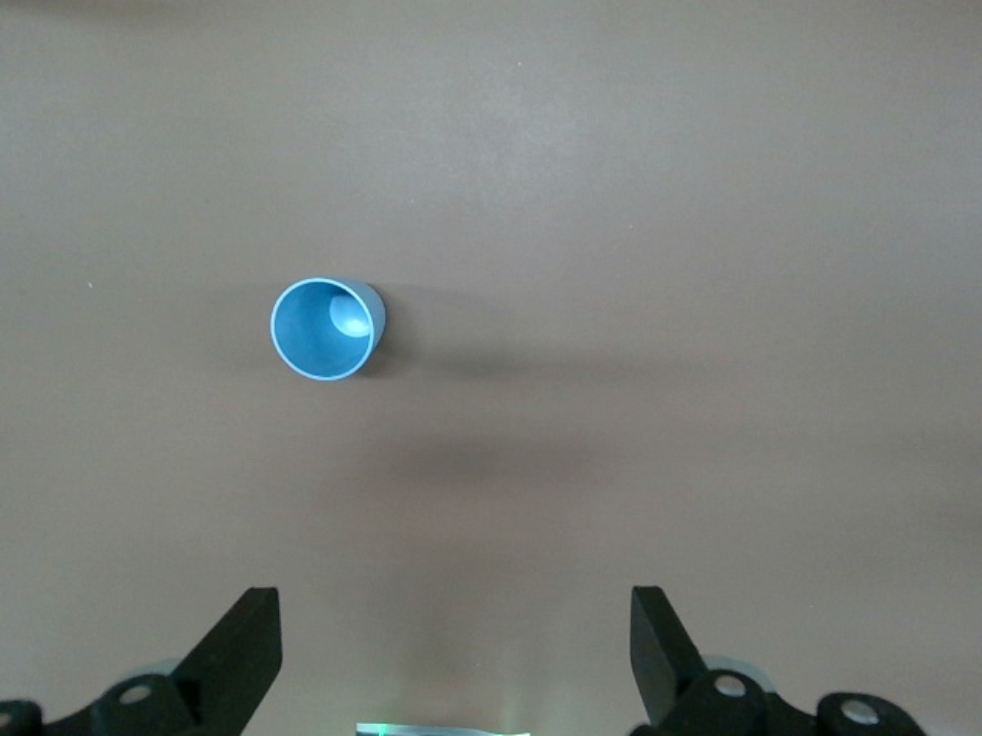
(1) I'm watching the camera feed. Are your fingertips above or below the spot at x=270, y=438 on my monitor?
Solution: In the 2D image, the fingertips are below the spot at x=270, y=438.
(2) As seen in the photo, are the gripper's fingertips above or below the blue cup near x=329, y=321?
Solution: The gripper's fingertips appear below the blue cup near x=329, y=321 in the photo.
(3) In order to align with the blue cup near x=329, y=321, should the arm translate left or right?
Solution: The answer is left.
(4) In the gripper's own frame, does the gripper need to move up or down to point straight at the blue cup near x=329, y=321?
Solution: Move up.
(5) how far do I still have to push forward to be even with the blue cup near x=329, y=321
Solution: Roughly 0.38 metres ahead of the tips.
